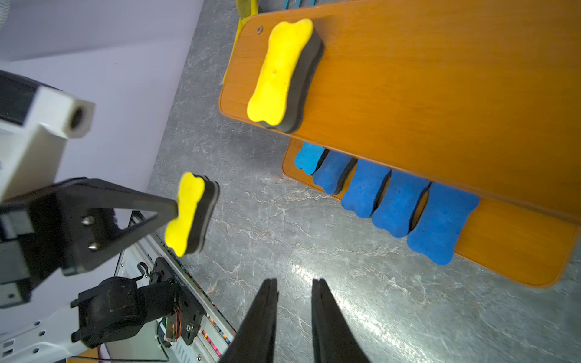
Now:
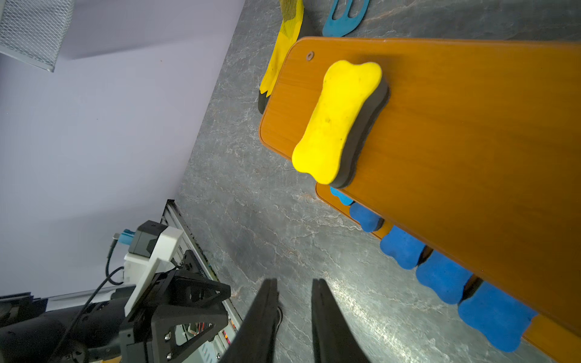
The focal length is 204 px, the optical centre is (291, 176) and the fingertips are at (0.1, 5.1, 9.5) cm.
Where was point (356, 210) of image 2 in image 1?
[318, 177]
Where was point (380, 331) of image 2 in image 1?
[350, 285]
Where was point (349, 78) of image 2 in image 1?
[288, 34]
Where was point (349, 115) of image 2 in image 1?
[291, 63]
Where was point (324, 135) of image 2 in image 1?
[272, 84]
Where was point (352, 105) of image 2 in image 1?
[292, 55]
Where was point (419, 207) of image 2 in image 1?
[352, 130]
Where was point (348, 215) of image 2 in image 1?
[313, 185]
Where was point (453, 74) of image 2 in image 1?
[368, 23]
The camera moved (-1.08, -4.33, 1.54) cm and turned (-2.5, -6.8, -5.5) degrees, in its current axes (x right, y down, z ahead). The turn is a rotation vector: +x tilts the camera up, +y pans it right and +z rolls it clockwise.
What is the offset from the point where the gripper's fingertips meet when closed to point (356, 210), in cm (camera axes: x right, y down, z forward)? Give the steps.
Match in image 1: (318, 177)
Lens distortion: small
Corrected for the turn = (318, 177) rotated by (2.5, 6.8, 5.5) degrees = (343, 172)
Disparity in y = 172 - 210 = -38 px
Pixels from centre = 172 - 176 = -4 px
Depth = (focal length * move down - pixels from centre * move ahead) / disparity = (204 * (-4.33) - (-4) * 1.54) / (-38) = (-883.32 - (-6.16)) / (-38) = -877.16 / (-38) = 23.1 cm
Right of the camera ≈ 7.3 cm
Down from the camera ≈ 3.6 cm
Offset = (right, down, depth) - fingertips = (7.3, 3.6, 23.1) - (0.1, 5.1, 9.5) = (7.2, -1.5, 13.6) cm
Between the fingers? no
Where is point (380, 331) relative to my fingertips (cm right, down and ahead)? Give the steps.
Match in image 1: (350, 285)
Lens distortion: small
Corrected for the turn = (350, 285) rotated by (2.5, 6.8, 5.5) degrees = (365, 284)
Disparity in y = 284 - 331 = -47 px
Pixels from centre = 284 - 176 = 108 px
Depth = (focal length * move down - pixels from centre * move ahead) / disparity = (204 * (-4.33) - 108 * 1.54) / (-47) = (-883.32 - 166.32) / (-47) = -1049.64 / (-47) = 22.3 cm
Right of the camera ≈ 9.7 cm
Down from the camera ≈ 15.9 cm
Offset = (right, down, depth) - fingertips = (9.7, 15.9, 22.3) - (0.1, 5.1, 9.5) = (9.6, 10.8, 12.8) cm
Between the fingers? no
